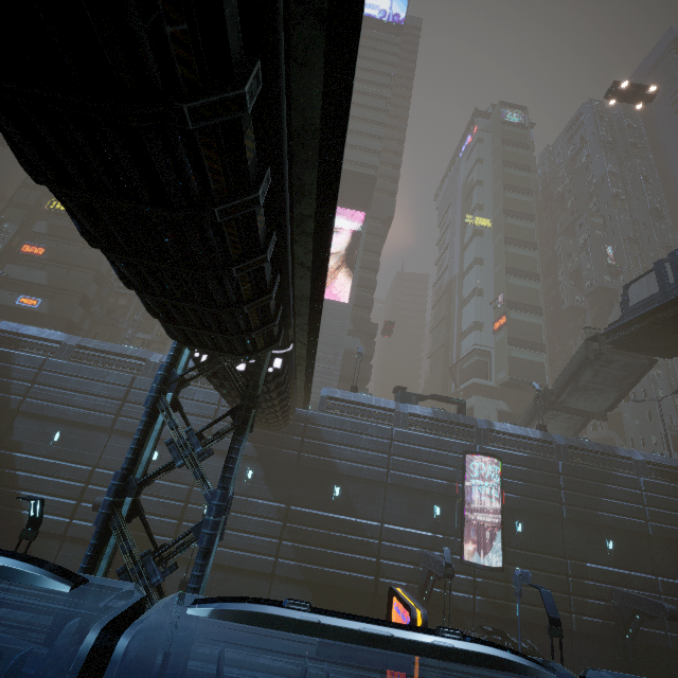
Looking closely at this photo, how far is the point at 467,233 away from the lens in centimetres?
6191

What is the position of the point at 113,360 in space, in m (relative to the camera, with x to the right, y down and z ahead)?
(-15.92, 1.54, 23.97)

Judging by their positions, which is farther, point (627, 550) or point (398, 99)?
point (398, 99)

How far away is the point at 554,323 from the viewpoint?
62344 mm

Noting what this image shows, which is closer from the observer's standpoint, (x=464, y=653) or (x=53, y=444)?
(x=464, y=653)

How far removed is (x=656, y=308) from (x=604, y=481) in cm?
1218

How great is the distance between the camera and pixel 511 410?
45.8 m

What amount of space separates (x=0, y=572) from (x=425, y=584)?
20079 mm

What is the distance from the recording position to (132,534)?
1950 centimetres

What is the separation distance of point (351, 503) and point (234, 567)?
7.55 metres

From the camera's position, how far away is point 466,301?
185ft

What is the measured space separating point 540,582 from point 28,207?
61231 mm

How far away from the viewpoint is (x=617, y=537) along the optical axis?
22531 millimetres

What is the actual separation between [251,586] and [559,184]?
84.2 meters

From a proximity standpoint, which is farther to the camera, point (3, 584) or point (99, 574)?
point (3, 584)

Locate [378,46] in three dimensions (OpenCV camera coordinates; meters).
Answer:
(6.61, -48.74, 56.41)

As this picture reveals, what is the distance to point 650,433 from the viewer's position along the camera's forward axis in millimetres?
41844

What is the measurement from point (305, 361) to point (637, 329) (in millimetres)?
22976

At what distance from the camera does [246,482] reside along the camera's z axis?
842 inches

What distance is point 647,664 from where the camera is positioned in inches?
784

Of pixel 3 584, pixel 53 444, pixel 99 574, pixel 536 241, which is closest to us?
pixel 99 574

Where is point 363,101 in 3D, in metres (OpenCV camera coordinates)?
(3.69, -35.28, 50.28)

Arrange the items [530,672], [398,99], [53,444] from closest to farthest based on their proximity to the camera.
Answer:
1. [530,672]
2. [53,444]
3. [398,99]
